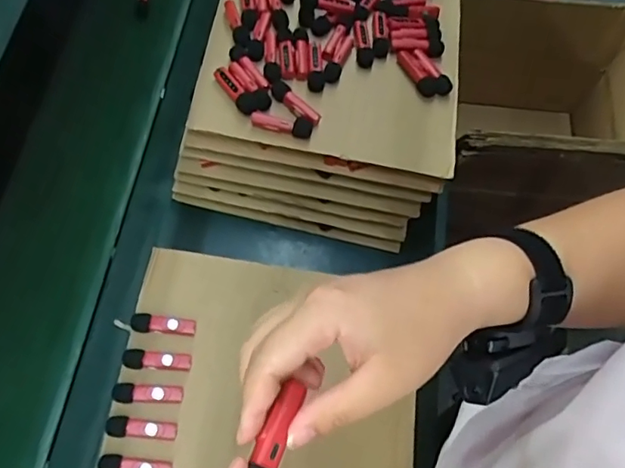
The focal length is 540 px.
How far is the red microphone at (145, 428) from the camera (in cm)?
51.3
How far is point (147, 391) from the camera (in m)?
0.521
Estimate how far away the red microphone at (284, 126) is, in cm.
58.5
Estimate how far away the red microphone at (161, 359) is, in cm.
53.9
